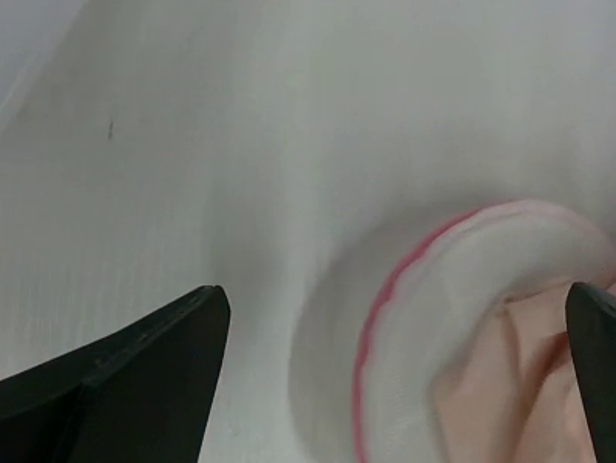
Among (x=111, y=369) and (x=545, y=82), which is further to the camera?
(x=545, y=82)

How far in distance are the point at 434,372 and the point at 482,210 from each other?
7.4cm

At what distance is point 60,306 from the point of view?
0.22 metres

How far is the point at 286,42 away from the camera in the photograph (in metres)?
0.24

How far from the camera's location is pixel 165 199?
0.23 m

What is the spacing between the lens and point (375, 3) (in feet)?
0.84

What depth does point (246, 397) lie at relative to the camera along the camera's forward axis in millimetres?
233

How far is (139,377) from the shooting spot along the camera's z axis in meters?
0.10

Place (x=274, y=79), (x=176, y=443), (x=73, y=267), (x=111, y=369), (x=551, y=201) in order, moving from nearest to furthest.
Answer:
(x=111, y=369)
(x=176, y=443)
(x=73, y=267)
(x=274, y=79)
(x=551, y=201)

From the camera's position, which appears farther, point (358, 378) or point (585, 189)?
point (585, 189)

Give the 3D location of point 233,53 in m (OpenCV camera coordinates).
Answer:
(-0.028, -0.069, 0.238)

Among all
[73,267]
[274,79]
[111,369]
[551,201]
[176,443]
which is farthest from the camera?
[551,201]

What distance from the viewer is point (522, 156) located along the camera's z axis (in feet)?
0.90

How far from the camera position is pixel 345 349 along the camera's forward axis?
24.4cm

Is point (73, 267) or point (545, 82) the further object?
point (545, 82)

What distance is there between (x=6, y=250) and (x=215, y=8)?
4.49 inches

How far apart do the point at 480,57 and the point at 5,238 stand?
0.20 meters

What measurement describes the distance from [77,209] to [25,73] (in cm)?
10.6

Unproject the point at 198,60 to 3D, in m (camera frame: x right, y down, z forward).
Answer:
(-0.041, -0.064, 0.234)

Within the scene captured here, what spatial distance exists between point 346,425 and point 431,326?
0.177 feet

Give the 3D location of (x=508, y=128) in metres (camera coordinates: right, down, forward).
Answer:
(0.094, -0.048, 0.273)

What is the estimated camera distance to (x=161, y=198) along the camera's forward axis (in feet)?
0.75

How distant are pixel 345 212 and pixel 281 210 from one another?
1.04 inches
